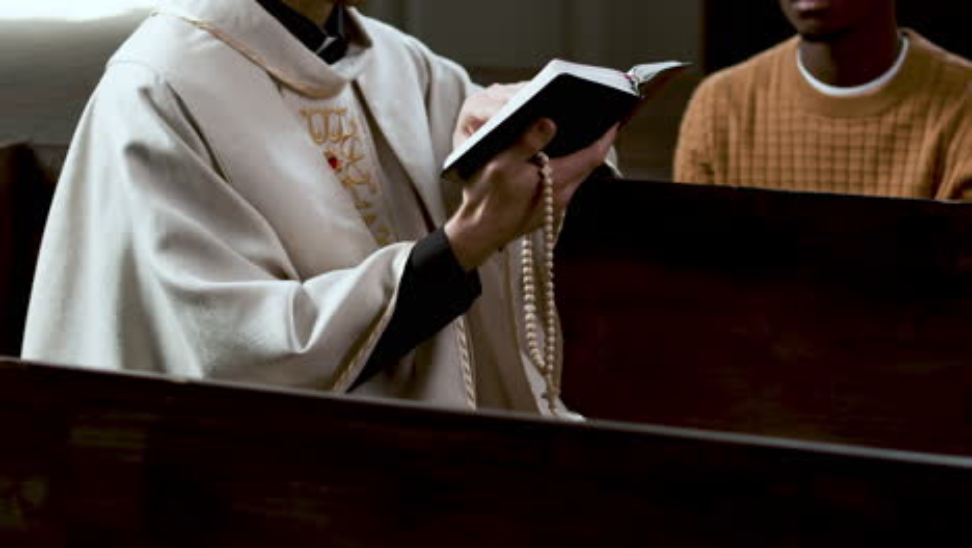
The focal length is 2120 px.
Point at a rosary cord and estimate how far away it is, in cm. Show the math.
Position in the image: (549, 291)
Edge pixels: (541, 152), (553, 414)
Size in the image = sqrt((553 - 541)**2 + (414 - 152)**2) = 262 px
Real size ~ 34.9 cm
Depth = focal length * real size / size in the image = 2120 * 34.9 / 262 = 282.4 cm
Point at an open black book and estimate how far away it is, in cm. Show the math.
Position in the image: (565, 106)
Edge pixels: (443, 167), (684, 63)
Size in the image = sqrt((684 - 443)**2 + (167 - 63)**2) = 262 px
Real size ~ 31.2 cm
Depth = focal length * real size / size in the image = 2120 * 31.2 / 262 = 252.5 cm
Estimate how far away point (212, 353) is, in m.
2.533
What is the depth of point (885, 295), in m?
3.207
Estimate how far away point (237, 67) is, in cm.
268.1
